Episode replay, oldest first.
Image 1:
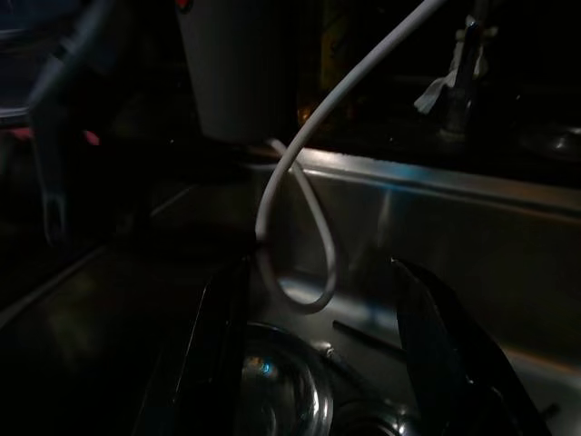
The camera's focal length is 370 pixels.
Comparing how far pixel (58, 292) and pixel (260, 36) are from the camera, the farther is pixel (260, 36).
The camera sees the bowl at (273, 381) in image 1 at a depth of 0.362 metres.
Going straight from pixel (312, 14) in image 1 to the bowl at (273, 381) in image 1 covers 0.373 metres.
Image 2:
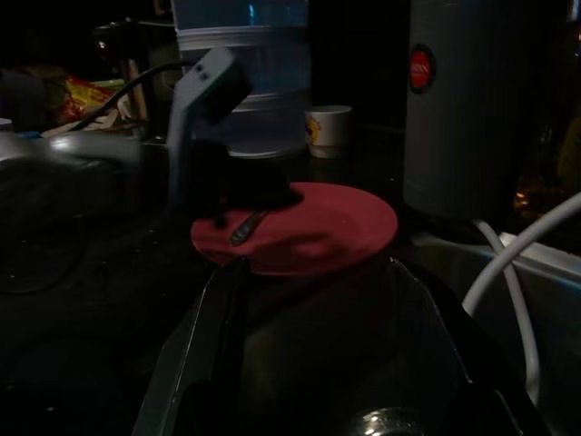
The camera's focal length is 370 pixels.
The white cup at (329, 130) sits 0.624 metres from the camera.
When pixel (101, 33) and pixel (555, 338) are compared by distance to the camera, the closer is pixel (555, 338).
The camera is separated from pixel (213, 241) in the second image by 0.378 metres.
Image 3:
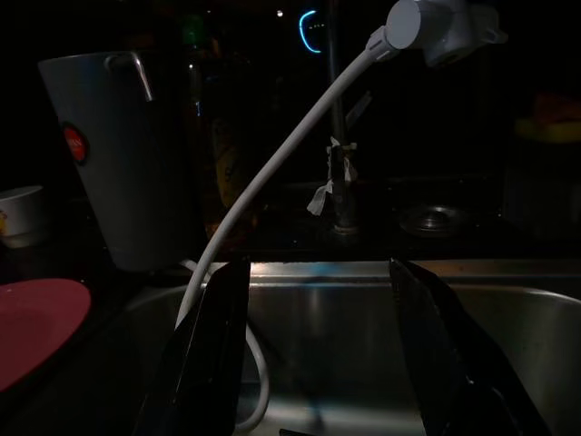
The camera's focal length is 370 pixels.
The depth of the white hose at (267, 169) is 0.331 metres.
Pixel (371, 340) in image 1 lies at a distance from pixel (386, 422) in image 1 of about 0.095 metres.
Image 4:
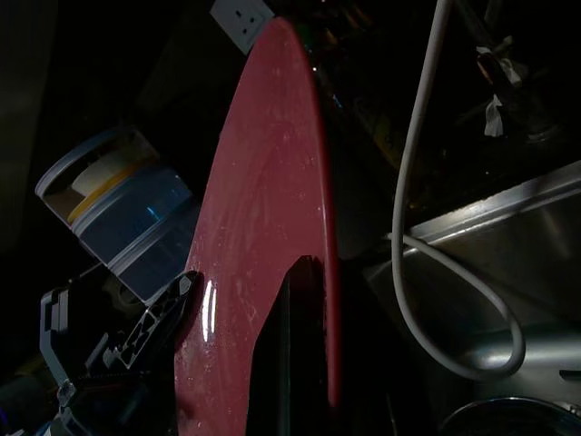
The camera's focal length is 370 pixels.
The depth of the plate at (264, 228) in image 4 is 0.152 metres.
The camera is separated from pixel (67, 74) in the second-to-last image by 0.356 metres.
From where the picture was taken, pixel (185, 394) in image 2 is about 0.063 metres away.
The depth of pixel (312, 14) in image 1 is 0.376 metres.
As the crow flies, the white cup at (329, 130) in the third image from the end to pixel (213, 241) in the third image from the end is 0.332 metres.
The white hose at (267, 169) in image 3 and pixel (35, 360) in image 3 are 0.254 metres apart.
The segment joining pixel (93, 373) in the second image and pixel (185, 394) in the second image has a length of 0.231 metres.
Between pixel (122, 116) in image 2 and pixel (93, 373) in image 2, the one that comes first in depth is pixel (93, 373) in image 2.
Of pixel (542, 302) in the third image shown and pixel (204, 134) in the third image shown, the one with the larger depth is pixel (204, 134) in the third image shown.
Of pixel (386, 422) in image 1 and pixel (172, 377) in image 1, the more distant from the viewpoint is pixel (386, 422) in image 1.
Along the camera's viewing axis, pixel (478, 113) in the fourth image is 0.453 metres out.
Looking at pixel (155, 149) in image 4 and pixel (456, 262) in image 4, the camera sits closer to pixel (456, 262) in image 4.
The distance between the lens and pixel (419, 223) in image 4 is 0.467 metres.
